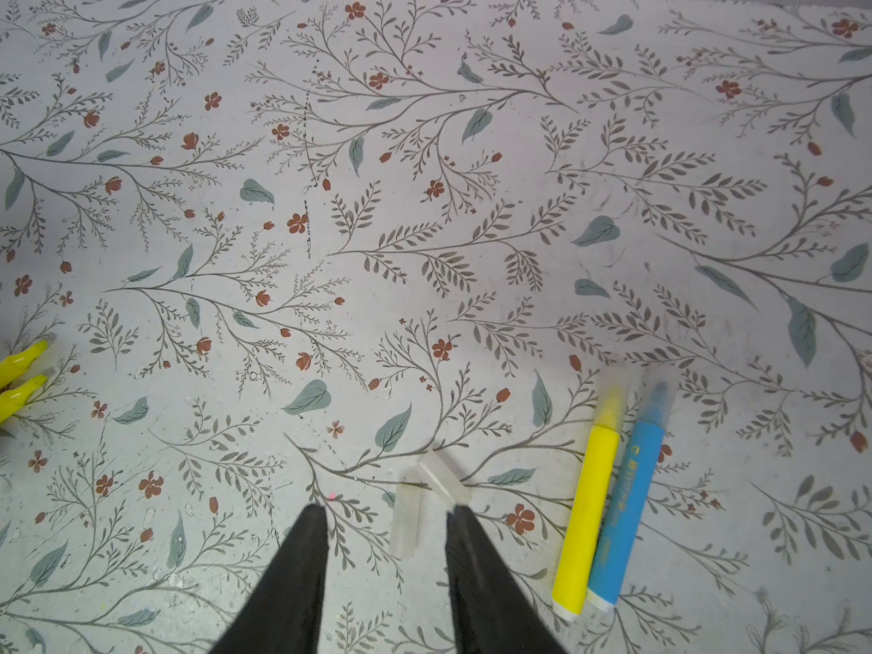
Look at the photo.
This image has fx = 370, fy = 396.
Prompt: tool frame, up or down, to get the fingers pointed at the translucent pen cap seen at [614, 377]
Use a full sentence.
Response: In the end effector's frame, pointing straight at the translucent pen cap seen at [614, 377] requires the gripper to move down.

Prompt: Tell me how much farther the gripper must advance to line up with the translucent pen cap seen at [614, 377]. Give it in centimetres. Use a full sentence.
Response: The along-axis distance from the fingertips to the translucent pen cap seen at [614, 377] works out to 12.8 cm.

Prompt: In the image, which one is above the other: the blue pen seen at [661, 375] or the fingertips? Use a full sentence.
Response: In the image, the blue pen seen at [661, 375] is above the fingertips.

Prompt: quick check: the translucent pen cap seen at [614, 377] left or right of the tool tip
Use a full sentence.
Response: The lateral correction needed for the translucent pen cap seen at [614, 377] is to the right.

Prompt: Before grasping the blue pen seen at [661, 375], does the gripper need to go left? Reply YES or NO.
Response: NO

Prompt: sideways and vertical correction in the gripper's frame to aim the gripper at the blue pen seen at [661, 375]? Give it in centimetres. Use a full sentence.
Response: The alignment correction needed for the blue pen seen at [661, 375] in the gripper's own frame is 16.5 cm right and 3.9 cm down.

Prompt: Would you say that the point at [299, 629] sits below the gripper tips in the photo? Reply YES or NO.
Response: YES.

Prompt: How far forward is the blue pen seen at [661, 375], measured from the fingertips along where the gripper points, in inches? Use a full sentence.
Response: The approach-axis offset between the TCP and the blue pen seen at [661, 375] is 4.8 in.

